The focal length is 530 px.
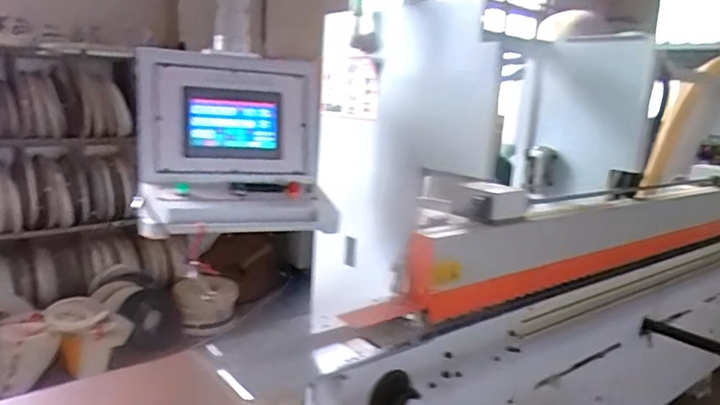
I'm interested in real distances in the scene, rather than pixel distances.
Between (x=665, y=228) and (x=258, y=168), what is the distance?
1.604 meters

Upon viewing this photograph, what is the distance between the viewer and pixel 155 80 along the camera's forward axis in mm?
1312

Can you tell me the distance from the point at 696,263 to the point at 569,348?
851 millimetres

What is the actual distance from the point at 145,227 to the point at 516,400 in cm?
115.8

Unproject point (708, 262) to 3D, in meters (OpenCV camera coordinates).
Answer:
(1.483, 0.255, 2.267)

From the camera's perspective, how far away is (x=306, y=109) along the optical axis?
150.4 centimetres

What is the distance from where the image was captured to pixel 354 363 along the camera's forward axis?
1.170 meters

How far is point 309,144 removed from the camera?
1.553 meters

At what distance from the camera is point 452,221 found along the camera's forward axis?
150.7 cm

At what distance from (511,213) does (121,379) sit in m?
1.094

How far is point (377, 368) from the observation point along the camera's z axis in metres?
1.219

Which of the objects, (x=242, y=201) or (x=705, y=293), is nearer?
(x=242, y=201)

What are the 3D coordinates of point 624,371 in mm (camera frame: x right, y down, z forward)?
(987, 633, 1992)

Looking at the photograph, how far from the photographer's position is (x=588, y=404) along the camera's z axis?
6.187 ft

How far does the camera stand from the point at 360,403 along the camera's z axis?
3.974 ft

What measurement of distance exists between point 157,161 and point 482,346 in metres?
0.984

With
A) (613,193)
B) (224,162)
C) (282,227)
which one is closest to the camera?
(282,227)

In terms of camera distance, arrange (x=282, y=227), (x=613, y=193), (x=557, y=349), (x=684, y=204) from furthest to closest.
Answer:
(x=684, y=204) → (x=613, y=193) → (x=557, y=349) → (x=282, y=227)

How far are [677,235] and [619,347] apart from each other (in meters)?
0.538

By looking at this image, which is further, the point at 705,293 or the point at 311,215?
the point at 705,293

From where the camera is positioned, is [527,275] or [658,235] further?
[658,235]

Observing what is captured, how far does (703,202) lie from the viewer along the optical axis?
2.192 metres

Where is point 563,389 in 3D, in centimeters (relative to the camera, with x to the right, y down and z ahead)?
(67.5, 62.3, 177.0)
